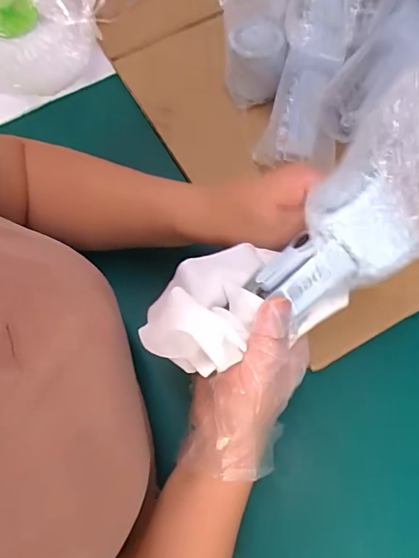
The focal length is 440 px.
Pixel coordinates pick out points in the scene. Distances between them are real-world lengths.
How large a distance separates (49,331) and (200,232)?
5.33 inches

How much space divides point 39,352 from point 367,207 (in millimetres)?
217

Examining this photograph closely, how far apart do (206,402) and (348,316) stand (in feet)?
0.566

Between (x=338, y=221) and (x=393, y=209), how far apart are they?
1.27 inches

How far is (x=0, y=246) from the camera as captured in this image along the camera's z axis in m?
0.289

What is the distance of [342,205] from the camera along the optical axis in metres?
0.268

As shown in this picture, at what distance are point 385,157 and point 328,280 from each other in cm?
8.4

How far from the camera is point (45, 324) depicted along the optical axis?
28.4 centimetres

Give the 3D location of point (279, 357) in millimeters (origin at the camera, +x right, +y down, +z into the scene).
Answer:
(46, 51, 275)

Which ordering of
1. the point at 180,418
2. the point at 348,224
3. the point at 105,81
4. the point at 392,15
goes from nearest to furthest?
1. the point at 348,224
2. the point at 180,418
3. the point at 392,15
4. the point at 105,81

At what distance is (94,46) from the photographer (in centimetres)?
54.6

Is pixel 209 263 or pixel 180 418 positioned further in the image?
pixel 180 418

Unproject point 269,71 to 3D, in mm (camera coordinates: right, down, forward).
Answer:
(63, -210, 456)

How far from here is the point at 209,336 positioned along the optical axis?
0.265 metres

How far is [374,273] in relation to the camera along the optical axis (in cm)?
28.1

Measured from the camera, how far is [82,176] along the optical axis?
1.307ft

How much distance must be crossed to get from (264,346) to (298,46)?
0.327 m

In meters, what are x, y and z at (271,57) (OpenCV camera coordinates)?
(0.062, -0.215, 0.438)

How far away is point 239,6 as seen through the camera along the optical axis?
0.495 metres

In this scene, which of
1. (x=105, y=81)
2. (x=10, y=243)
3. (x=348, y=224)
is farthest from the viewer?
(x=105, y=81)

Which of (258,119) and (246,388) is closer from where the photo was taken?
(246,388)

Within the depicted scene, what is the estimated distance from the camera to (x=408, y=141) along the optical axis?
0.803ft

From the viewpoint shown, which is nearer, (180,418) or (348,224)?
(348,224)
